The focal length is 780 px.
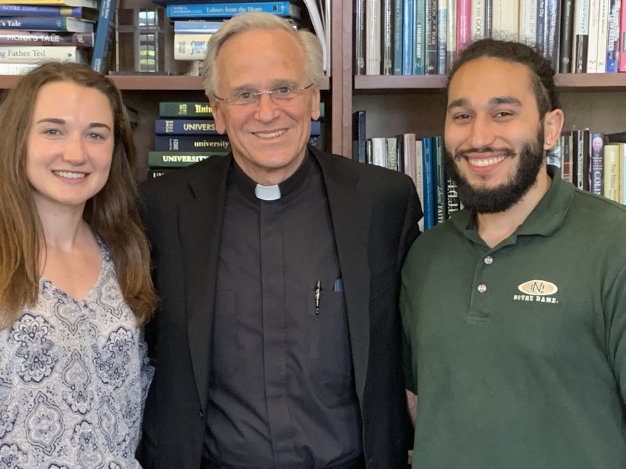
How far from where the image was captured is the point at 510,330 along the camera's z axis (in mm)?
1462

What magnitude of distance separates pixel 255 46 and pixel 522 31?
2.32ft

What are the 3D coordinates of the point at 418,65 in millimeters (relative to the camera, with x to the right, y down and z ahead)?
(276, -442, 2050)

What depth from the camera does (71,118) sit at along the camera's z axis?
61.4 inches

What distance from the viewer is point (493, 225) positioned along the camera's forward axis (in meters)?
1.59

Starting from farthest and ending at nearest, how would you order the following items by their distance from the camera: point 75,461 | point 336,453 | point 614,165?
point 614,165 → point 336,453 → point 75,461

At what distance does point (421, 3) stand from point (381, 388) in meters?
1.00

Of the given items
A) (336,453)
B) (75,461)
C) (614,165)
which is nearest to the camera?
(75,461)

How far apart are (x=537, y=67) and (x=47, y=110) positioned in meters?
1.00

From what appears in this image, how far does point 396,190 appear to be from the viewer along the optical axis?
1.89m

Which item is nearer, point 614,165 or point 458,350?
point 458,350

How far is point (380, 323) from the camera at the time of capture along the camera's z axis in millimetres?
1762

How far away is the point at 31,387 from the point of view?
55.6 inches

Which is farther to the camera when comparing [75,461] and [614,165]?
[614,165]

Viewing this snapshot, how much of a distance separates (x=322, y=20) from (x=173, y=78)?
0.42 m

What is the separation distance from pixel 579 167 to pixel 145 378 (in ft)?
4.06

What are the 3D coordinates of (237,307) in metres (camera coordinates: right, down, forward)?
(-0.17, 0.17, 1.76)

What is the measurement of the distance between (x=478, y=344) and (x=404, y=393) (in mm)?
402

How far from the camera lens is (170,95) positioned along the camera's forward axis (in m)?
2.35

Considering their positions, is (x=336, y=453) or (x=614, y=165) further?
(x=614, y=165)

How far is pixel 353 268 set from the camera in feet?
5.73

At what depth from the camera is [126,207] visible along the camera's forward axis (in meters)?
1.77

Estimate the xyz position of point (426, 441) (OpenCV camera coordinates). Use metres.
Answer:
(0.23, 0.42, 1.56)
